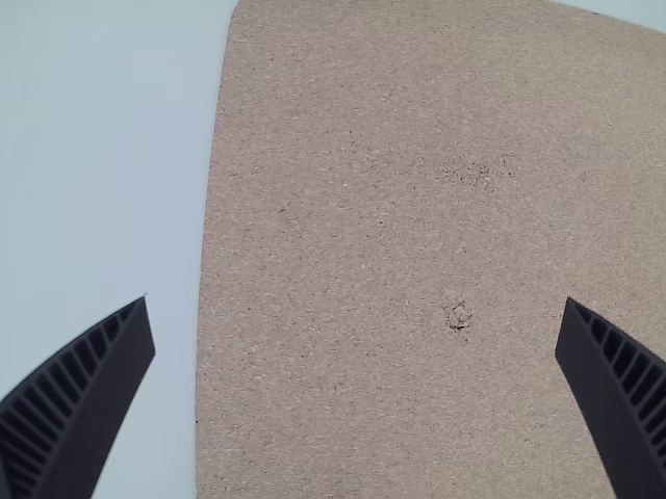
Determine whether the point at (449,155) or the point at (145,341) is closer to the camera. point at (145,341)
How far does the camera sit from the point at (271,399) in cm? 25.2
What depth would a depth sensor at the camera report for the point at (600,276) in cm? 27.5
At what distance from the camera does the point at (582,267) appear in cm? 27.5
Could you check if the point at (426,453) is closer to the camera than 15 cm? No
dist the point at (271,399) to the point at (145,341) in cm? 13.2
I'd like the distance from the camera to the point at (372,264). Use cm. 26.5
